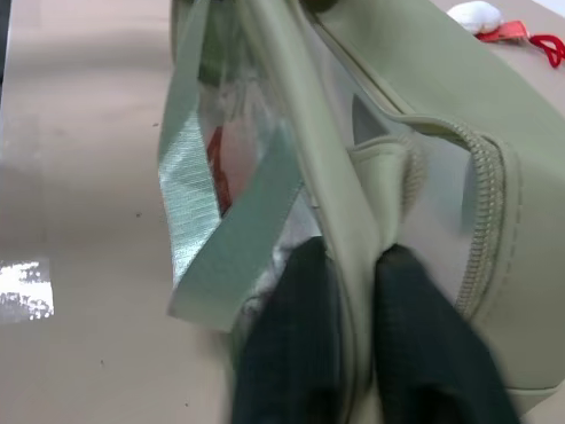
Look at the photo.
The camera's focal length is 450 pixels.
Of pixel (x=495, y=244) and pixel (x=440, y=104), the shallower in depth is pixel (x=495, y=244).
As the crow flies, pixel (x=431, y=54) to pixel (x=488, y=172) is 0.062 m.
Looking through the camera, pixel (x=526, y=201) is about 0.089 m away.
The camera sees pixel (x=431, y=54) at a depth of 0.135 m.
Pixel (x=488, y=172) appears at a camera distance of 0.088 m.
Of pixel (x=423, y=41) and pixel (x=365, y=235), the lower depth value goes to pixel (x=365, y=235).
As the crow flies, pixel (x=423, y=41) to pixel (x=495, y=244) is 0.078 m.
